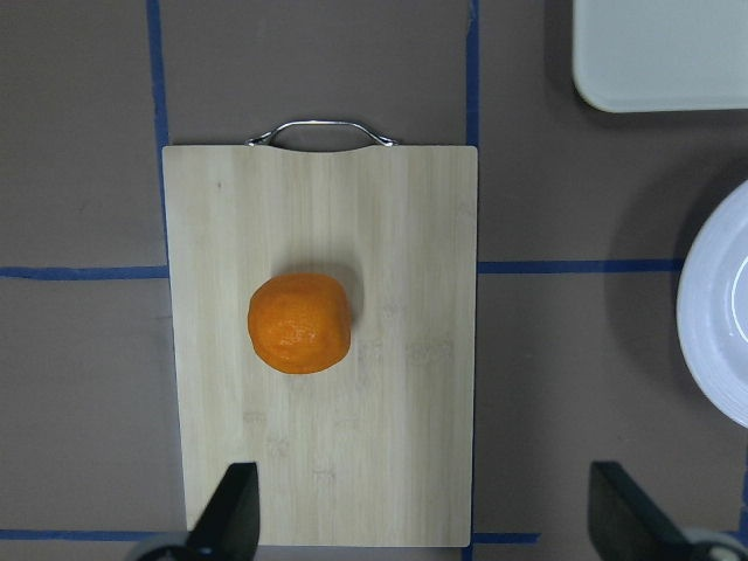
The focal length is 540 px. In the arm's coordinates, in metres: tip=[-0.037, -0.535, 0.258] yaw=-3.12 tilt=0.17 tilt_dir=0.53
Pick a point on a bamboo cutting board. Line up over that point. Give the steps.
Bamboo cutting board: pixel (359, 444)
Where the gripper would land: (444, 299)
Gap right in the picture ≈ -0.063 m
Gap up in the picture ≈ -0.115 m
Picture right, in the arm's axes = (cos(yaw), sin(yaw)) = (cos(-3.12), sin(-3.12)) = (-1.000, -0.022)
Picture up, in the arm's axes = (-sin(yaw), cos(yaw)) = (0.022, -1.000)
Move = gap right × picture right + gap up × picture up = -0.063 × (-1.000, -0.022) + (-0.115) × (0.022, -1.000) = (0.060, 0.116) m
New position = tip + move = (-0.037, -0.535) + (0.060, 0.116) = (0.023, -0.419) m
Distance to move = √(0.060² + 0.116²) = 0.131 m
Already lined up (within 0.02 m)? 0.131 ≥ 0.02, so no
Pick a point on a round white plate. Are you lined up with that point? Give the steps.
Round white plate: pixel (713, 291)
Where the gripper would land: (444, 299)
Gap right in the picture ≈ 0.182 m
Gap up in the picture ≈ 0.009 m
Picture right, in the arm's axes = (cos(yaw), sin(yaw)) = (cos(-3.12), sin(-3.12)) = (-1.000, -0.022)
Picture up, in the arm's axes = (-sin(yaw), cos(yaw)) = (0.022, -1.000)
Move = gap right × picture right + gap up × picture up = 0.182 × (-1.000, -0.022) + 0.009 × (0.022, -1.000) = (-0.182, -0.013) m
New position = tip + move = (-0.037, -0.535) + (-0.182, -0.013) = (-0.219, -0.548) m
Distance to move = √((-0.182)² + (-0.013)²) = 0.182 m
Lined up (within 0.02 m)? 0.182 ≥ 0.02, so no
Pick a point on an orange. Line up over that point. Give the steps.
Orange: pixel (299, 310)
Where the gripper would land: (444, 299)
Gap right in the picture ≈ -0.088 m
Gap up in the picture ≈ 0.007 m, ignoring height (the point only appears below the landing spot because of the viewpoint)
Picture right, in the arm's axes = (cos(yaw), sin(yaw)) = (cos(-3.12), sin(-3.12)) = (-1.000, -0.022)
Picture up, in the arm's axes = (-sin(yaw), cos(yaw)) = (0.022, -1.000)
Move = gap right × picture right + gap up × picture up = -0.088 × (-1.000, -0.022) + 0.007 × (0.022, -1.000) = (0.088, -0.005) m
New position = tip + move = (-0.037, -0.535) + (0.088, -0.005) = (0.051, -0.540) m
Distance to move = √(0.088² + (-0.005)²) = 0.088 m
Already lined up (within 0.02 m)? 0.088 ≥ 0.02, so no
